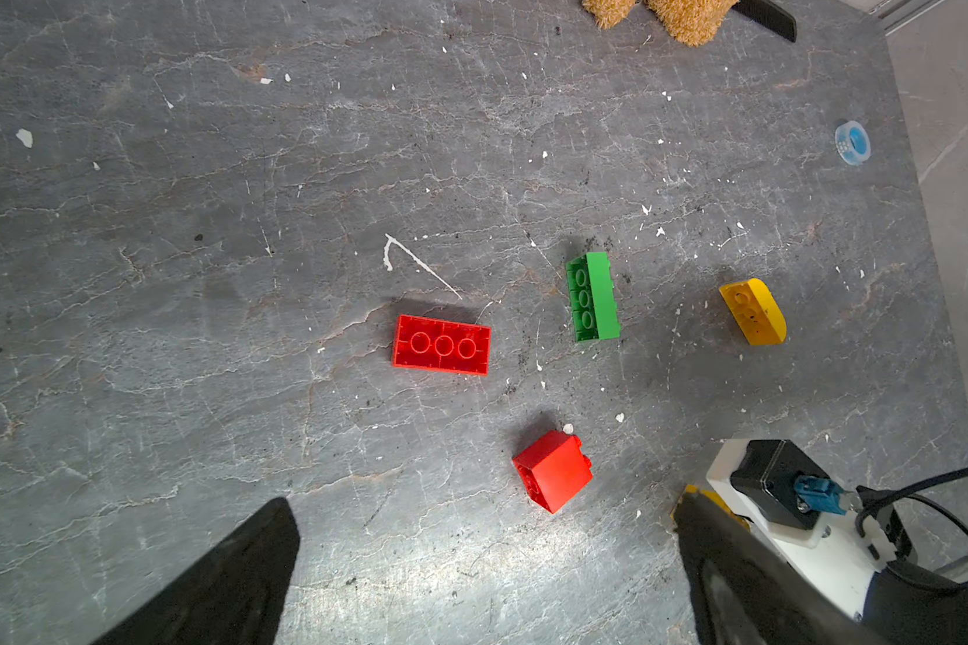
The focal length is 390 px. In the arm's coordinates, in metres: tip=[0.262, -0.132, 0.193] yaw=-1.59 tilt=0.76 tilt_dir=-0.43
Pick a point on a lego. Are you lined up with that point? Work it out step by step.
Lego: pixel (441, 344)
Spot straight below the gripper: (392, 442)
Gap right in the image ≈ 0.028 m
Gap up in the image ≈ 0.061 m
Image right, in the arm's axes = (cos(yaw), sin(yaw)) = (cos(-1.59), sin(-1.59)) = (-0.019, -1.000)
Image up, in the arm's axes = (-sin(yaw), cos(yaw)) = (1.000, -0.019)
Move = gap right × image right + gap up × image up = 0.028 × (-0.019, -1.000) + 0.061 × (1.000, -0.019) = (0.060, -0.029) m
Target = tip + move = (0.262, -0.132) + (0.060, -0.029) = (0.322, -0.161) m
Length of the move = √(0.060² + (-0.029)²) = 0.067 m
Lined up (within 0.02 m)? 0.067 ≥ 0.02, so no
